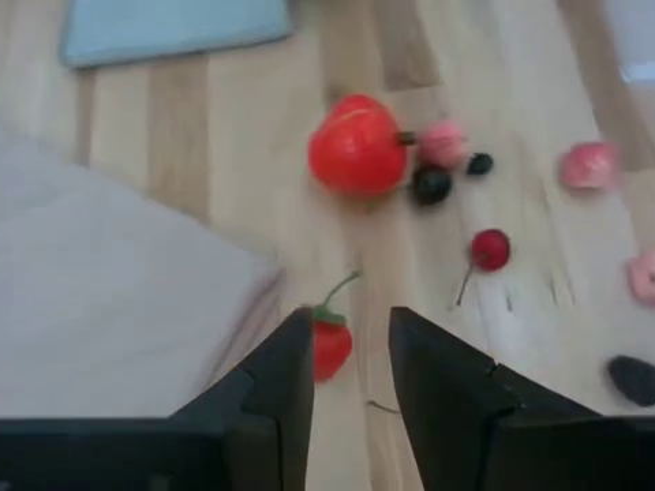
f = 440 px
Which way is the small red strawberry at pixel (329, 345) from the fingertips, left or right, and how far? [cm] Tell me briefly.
It comes to 0.1 centimeters left.
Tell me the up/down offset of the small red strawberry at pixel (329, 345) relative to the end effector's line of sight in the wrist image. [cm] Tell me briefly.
Nudge it 7.4 centimeters down.
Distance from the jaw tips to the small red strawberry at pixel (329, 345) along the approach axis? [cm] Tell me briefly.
Roughly 10.4 centimeters ahead of the tips.
